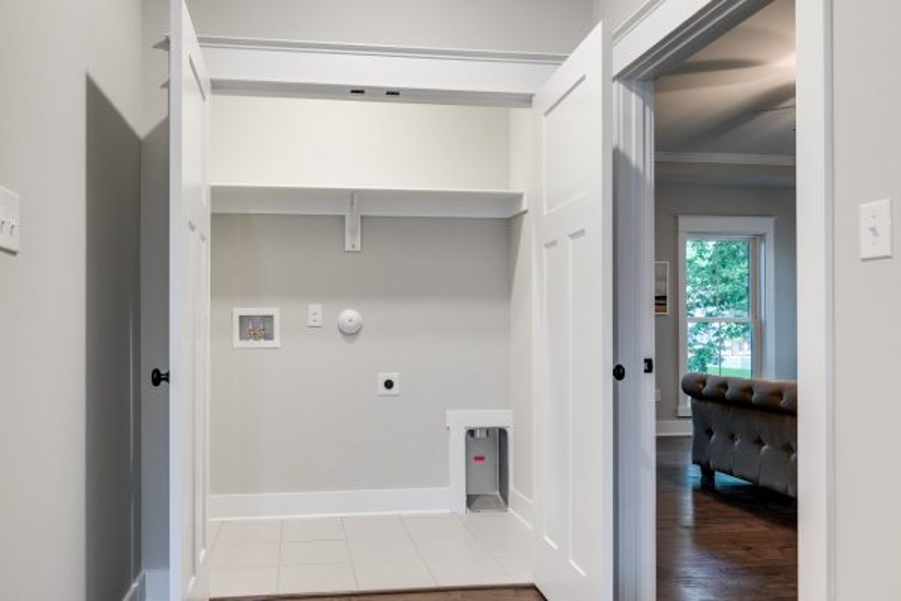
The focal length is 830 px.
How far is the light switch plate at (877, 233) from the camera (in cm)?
156.3
